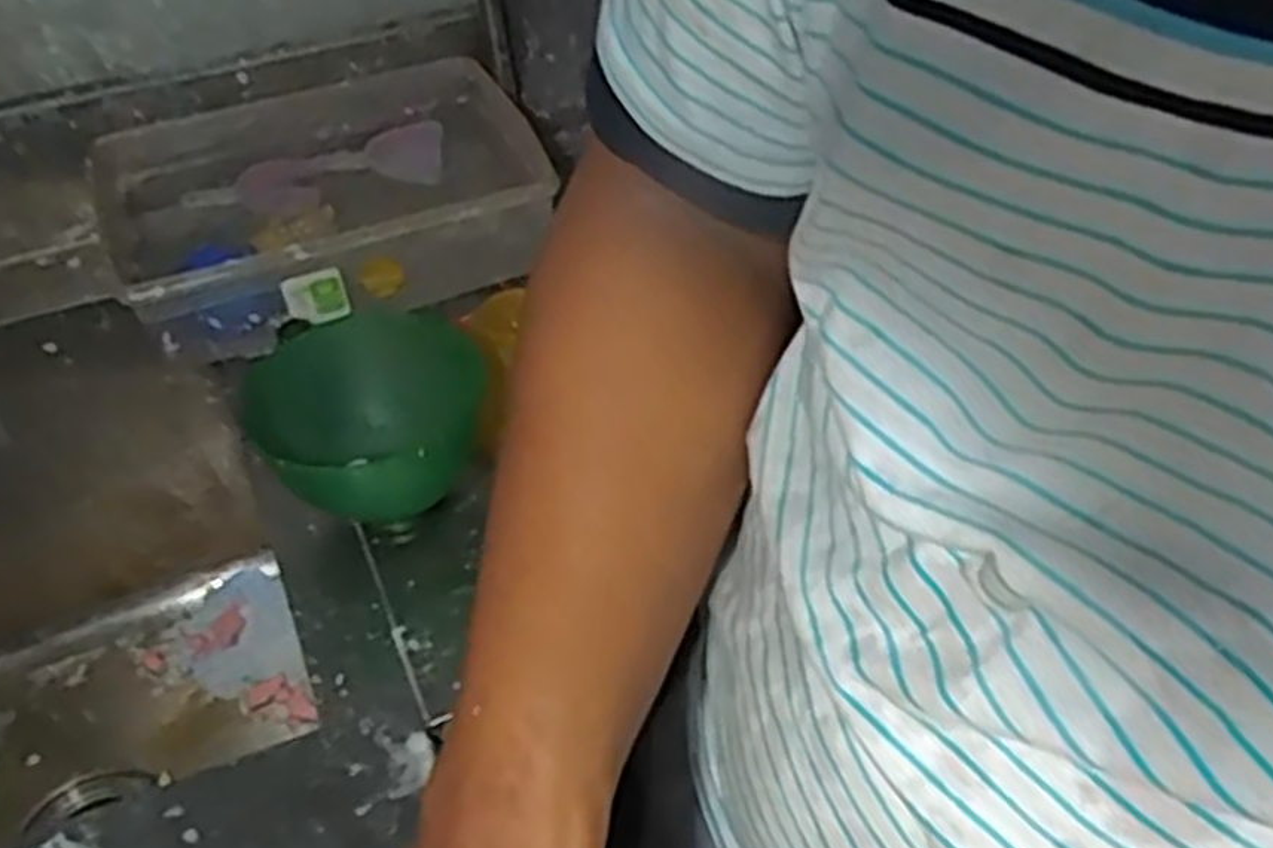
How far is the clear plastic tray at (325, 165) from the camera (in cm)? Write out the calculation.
Edge pixels: (107, 254), (547, 156)
Real size ≈ 30.4 cm
Size in pixels = √((547 - 107)² + (254 - 156)²) = 451 px
Focal length ≈ 1150 px
Distance from the camera = focal length × real size / size in pixels = 1150 × 30.4 / 451 = 77.5 cm
